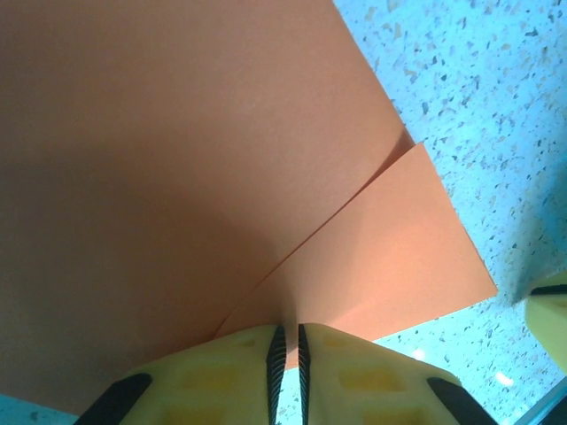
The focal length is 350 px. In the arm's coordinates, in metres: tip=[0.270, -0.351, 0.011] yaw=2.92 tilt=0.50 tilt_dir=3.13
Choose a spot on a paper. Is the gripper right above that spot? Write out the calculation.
Paper: pixel (205, 159)
Going straight down, the gripper lands at: (288, 338)
Offset right in the image ≈ -0.018 m
Offset up in the image ≈ 0.051 m
Image right, in the arm's axes = (cos(yaw), sin(yaw)) = (cos(2.92), sin(2.92)) = (-0.976, 0.220)
Image up, in the arm's axes = (-sin(yaw), cos(yaw)) = (-0.220, -0.976)
Move = offset right * image right + offset up * image up = -0.018 * (-0.976, 0.220) + 0.051 * (-0.220, -0.976) = (0.006, -0.054) m
Target = tip + move = (0.270, -0.351) + (0.006, -0.054) = (0.276, -0.405) m
Distance to move = sqrt(0.006^2 + (-0.054)^2) = 0.054 m
Lined up (within 0.02 m)? 0.054 >= 0.02, so no
